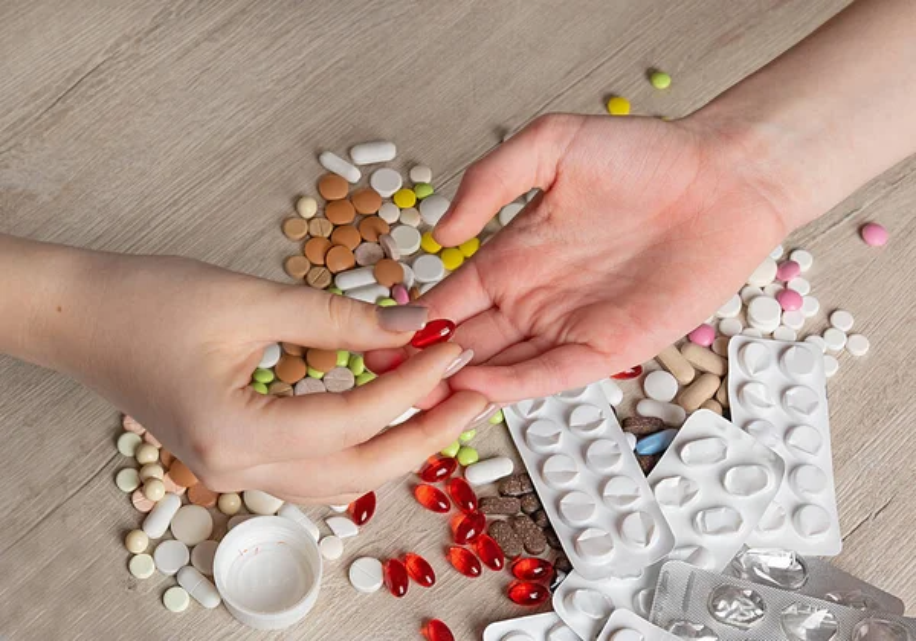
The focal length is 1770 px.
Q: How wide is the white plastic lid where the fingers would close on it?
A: 1.5 inches
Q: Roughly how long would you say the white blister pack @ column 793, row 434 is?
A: 3.4 inches
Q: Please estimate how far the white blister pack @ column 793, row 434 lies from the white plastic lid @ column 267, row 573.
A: 8.2 inches
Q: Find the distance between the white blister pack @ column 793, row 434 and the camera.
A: 27.0 inches
